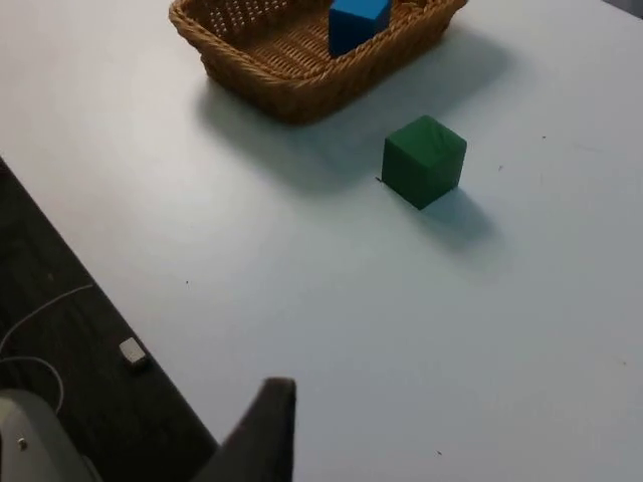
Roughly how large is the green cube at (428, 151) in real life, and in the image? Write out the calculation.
Actual size ≈ 6.8 cm
Edges: (397, 193), (446, 128)
Size in pixels = √((446 - 397)² + (193 - 128)²) = 81 px
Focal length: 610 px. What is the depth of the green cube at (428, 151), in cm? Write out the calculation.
Distance from the camera = focal length · actual size / size in pixels = 610 · 6.8 / 81 = 51.2 cm
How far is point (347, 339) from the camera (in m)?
0.450
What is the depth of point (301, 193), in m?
0.543
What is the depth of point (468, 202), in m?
0.541
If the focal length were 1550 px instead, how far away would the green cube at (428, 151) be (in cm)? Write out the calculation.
Distance from the camera = focal length · actual size / size in pixels = 1550 · 6.8 / 81 = 130.1 cm
